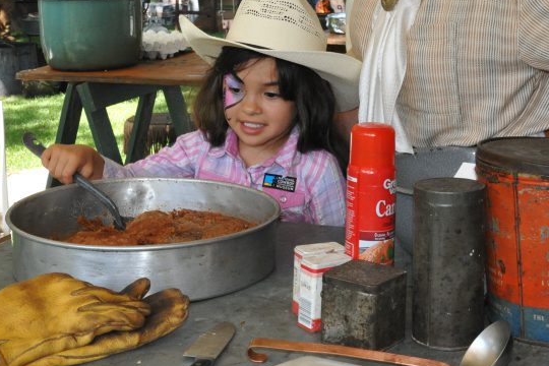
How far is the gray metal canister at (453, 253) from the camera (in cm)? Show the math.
Opposite edges: (447, 177), (448, 350)
Real size ≈ 24.6 cm
Size in the image = √((448 − 447)² + (350 − 177)²) = 173 px
Focal length ≈ 950 px
Distance = focal length × real size ÷ size in the image = 950 × 24.6 ÷ 173 = 135.1 cm
